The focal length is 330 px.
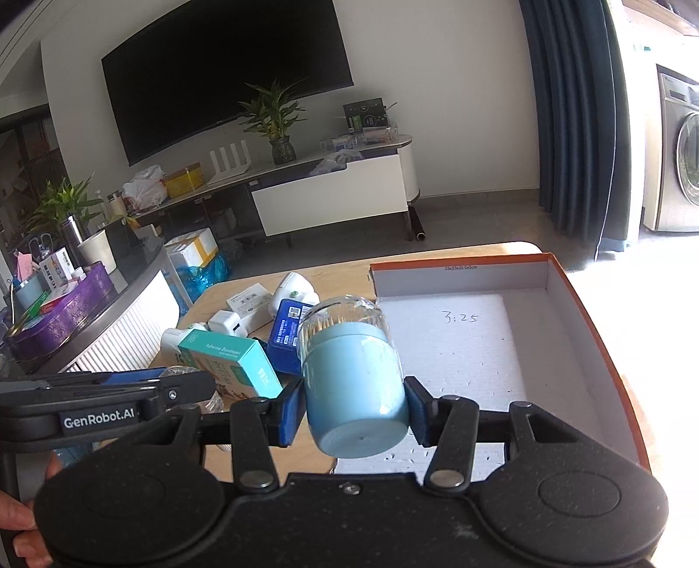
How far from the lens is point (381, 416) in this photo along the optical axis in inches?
4.15

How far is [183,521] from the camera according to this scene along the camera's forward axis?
0.041 m

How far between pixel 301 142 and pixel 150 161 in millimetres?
946

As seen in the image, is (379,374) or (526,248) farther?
(526,248)

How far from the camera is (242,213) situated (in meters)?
1.543

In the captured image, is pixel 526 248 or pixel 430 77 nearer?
pixel 526 248

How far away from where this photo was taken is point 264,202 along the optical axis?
1.218 meters

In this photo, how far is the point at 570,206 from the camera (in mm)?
1089

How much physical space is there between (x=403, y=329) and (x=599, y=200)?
3.521 ft

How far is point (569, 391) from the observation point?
0.232 m

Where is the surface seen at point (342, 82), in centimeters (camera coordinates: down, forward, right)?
(-103.7, 125.2, -4.3)

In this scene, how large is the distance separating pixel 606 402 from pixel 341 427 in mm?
224

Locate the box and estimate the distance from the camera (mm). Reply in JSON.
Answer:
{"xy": [581, 315], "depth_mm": 249}

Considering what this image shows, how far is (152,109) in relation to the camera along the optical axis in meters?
1.296

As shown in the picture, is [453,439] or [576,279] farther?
[576,279]

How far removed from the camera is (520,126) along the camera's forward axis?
127.9cm

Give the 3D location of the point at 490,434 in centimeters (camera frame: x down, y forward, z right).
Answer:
(3.8, 8.5, 4.1)

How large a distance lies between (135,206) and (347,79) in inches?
48.78

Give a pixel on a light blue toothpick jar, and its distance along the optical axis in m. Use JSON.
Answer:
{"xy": [352, 378], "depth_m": 0.113}

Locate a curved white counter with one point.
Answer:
(109, 332)
